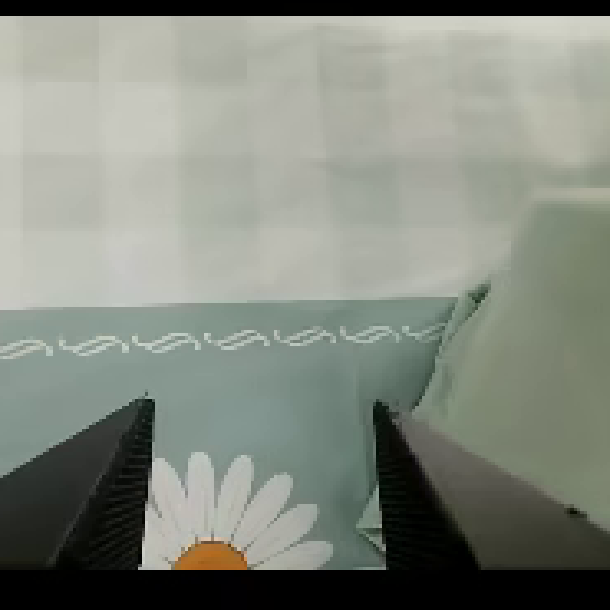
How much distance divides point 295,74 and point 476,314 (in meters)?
0.161

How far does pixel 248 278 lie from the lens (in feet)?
1.298

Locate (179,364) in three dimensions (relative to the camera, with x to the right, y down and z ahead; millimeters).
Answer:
(-60, 28, 378)

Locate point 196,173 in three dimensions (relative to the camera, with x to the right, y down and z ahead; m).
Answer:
(-0.055, -0.067, 0.400)

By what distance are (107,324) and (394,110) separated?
0.194 m

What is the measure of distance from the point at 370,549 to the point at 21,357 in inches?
7.39

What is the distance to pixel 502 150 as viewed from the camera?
448 mm

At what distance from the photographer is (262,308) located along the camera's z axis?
15.53 inches

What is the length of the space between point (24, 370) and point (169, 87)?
0.161 m

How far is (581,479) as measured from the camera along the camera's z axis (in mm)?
397

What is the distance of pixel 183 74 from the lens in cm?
40.8

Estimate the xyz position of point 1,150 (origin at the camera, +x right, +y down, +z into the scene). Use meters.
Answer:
(-0.146, -0.075, 0.377)

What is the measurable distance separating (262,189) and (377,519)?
17.4 cm

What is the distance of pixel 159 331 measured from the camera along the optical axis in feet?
1.243

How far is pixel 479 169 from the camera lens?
44.2 centimetres

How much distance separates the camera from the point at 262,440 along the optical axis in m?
0.380

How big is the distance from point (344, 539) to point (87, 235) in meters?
0.191

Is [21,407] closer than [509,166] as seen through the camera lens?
Yes

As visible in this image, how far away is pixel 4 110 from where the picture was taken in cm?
38.1
